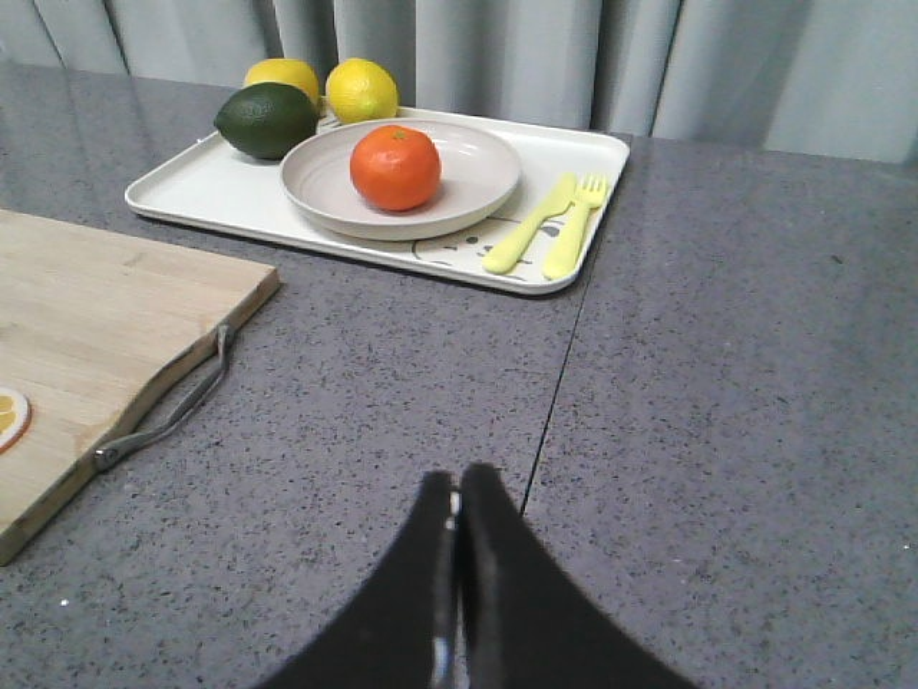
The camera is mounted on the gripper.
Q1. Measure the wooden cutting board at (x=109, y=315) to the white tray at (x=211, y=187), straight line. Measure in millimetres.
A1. The actual distance between the wooden cutting board at (x=109, y=315) and the white tray at (x=211, y=187) is close to 204 millimetres.

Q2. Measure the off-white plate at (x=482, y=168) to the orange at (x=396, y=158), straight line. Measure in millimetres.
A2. The actual distance between the off-white plate at (x=482, y=168) and the orange at (x=396, y=158) is close to 111 millimetres.

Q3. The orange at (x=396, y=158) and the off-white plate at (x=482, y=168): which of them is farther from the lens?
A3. In this photo, of the orange at (x=396, y=158) and the off-white plate at (x=482, y=168), the more distant one is the off-white plate.

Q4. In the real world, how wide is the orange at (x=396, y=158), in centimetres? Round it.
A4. The orange at (x=396, y=158) has a width of 7 centimetres.

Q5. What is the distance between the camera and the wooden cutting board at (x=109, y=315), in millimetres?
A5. The wooden cutting board at (x=109, y=315) sits 444 millimetres from the camera.

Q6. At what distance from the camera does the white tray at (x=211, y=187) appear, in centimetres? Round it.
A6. The estimated depth of the white tray at (x=211, y=187) from the camera is 61 centimetres.

